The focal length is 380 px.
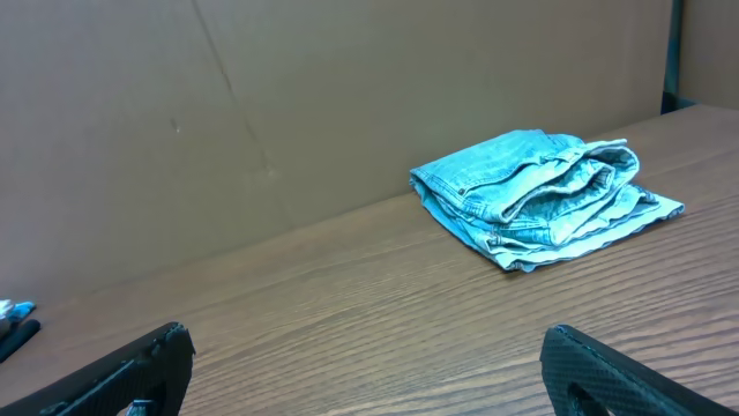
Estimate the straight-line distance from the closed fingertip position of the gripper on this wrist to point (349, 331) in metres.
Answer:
0.30

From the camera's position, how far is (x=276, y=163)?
594mm

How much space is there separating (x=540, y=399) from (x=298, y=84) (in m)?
0.48

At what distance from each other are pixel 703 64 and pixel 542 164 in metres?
0.37

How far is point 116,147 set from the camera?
0.56 metres

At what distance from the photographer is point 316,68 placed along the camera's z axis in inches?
21.14

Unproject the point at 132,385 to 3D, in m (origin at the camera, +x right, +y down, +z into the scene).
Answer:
(-0.045, 0.035, 0.072)

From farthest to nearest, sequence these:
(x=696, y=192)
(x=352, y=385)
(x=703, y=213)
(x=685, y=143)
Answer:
(x=685, y=143) > (x=696, y=192) > (x=703, y=213) > (x=352, y=385)

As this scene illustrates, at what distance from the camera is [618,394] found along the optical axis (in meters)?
0.07

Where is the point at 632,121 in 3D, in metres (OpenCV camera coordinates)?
(0.449, -0.143, 0.626)

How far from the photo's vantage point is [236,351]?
0.41 meters

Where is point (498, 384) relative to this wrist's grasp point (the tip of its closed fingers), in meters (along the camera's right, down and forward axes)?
(0.099, 0.098, 0.183)

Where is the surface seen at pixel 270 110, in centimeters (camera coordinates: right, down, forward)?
(-14.2, -14.3, 55.6)

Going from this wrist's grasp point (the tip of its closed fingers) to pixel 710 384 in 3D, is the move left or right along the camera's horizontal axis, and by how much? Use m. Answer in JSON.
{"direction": "right", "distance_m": 0.217}

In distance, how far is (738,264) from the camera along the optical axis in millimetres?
306

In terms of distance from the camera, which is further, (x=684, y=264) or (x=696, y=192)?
(x=696, y=192)

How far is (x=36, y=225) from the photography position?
24.01 inches

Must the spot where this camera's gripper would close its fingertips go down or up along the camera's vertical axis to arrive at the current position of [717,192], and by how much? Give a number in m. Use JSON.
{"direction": "up", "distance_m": 0.050}

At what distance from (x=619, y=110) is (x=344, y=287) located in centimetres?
53.8

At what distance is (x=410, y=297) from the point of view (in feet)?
1.30

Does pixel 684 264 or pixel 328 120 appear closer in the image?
pixel 684 264

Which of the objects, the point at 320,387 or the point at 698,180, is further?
the point at 698,180

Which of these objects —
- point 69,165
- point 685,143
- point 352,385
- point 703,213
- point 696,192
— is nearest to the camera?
point 352,385

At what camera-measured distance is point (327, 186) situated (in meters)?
0.62

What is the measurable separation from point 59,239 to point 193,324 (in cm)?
34.3

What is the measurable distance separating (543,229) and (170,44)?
52.3 centimetres

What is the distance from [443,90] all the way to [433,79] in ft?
0.08
